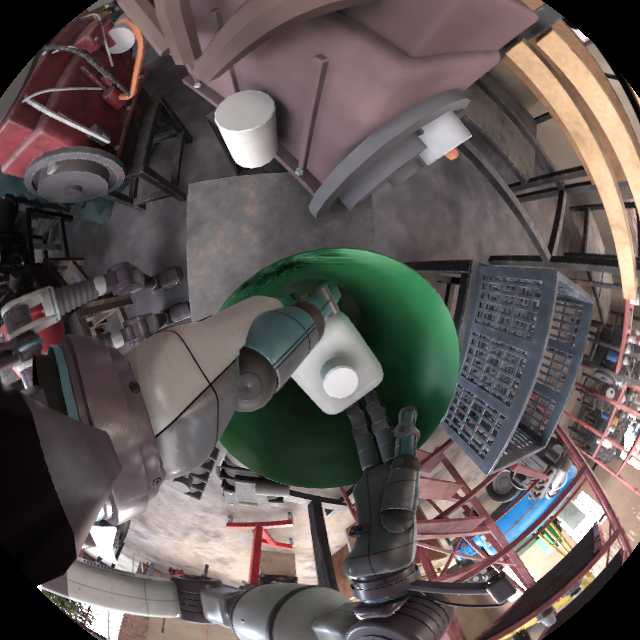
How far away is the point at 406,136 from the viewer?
0.720 ft

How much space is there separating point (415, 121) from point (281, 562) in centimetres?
328.9

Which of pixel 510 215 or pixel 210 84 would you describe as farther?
pixel 510 215

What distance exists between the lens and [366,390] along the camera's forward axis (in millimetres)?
285

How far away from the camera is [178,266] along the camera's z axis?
1.088 meters

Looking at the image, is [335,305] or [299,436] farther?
[299,436]

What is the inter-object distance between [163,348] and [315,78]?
0.266 m

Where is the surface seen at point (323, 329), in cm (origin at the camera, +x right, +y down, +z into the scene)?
(0.2, 0.6, 14.3)

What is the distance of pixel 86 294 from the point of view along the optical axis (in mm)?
472

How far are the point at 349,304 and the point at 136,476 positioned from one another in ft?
1.533

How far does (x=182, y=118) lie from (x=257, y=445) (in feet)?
5.639

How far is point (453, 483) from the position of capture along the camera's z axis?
105.3 centimetres

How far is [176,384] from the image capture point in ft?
0.204

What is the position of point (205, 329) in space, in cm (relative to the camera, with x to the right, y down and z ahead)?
(-4.5, 0.4, 8.5)

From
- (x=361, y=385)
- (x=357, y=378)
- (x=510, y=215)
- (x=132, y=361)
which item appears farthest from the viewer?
(x=510, y=215)

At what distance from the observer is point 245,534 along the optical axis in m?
1.585

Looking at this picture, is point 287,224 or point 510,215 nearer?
point 287,224

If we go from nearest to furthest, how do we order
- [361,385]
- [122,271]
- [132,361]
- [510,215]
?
[132,361]
[361,385]
[122,271]
[510,215]

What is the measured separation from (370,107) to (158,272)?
52.11 inches

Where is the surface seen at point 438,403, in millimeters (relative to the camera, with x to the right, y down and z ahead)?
(149, 105, 256)

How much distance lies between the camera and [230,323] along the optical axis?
3.88 inches

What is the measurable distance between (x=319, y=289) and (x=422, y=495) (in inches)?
58.65

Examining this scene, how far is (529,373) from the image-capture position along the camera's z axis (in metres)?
0.363
